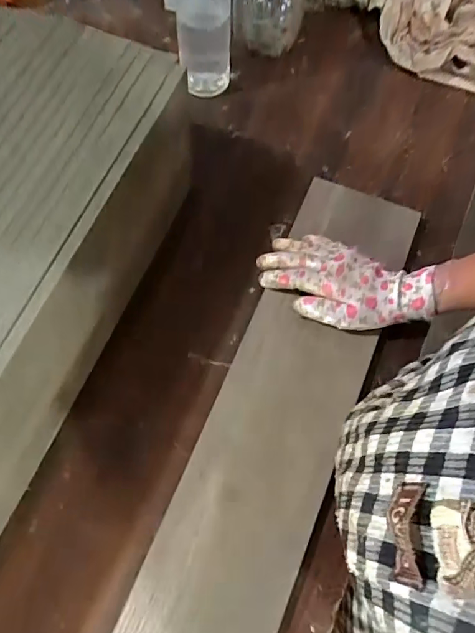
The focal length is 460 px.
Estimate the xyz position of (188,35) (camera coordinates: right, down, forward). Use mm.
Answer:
(-60, -317, 663)

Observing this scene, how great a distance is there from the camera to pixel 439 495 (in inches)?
7.93

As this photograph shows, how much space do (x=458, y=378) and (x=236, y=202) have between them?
0.418 m

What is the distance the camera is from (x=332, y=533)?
16.28 inches

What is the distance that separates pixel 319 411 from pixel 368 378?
0.070 metres

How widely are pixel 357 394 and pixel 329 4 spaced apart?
1.835 feet

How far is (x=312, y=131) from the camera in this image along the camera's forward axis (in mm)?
697

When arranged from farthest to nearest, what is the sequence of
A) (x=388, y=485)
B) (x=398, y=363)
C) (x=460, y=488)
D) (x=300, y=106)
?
(x=300, y=106)
(x=398, y=363)
(x=388, y=485)
(x=460, y=488)

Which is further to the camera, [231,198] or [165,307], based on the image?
[231,198]

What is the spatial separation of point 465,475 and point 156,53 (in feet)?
1.527

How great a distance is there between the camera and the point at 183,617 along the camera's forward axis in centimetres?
36.2

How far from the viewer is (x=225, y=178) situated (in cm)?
60.5

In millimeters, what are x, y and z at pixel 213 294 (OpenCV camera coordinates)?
(-28, -17, 554)

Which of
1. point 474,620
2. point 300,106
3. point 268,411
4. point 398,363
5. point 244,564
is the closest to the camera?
point 474,620

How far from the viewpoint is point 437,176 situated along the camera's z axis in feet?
2.104

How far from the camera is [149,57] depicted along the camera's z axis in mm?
504

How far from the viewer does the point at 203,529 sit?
402 millimetres

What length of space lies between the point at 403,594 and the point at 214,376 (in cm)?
33.0

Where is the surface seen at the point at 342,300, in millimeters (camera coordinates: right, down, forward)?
(106, -8, 495)

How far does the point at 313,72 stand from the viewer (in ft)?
2.371

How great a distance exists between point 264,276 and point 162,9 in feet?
1.512

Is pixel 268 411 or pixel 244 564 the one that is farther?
pixel 268 411

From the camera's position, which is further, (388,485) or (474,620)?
(388,485)
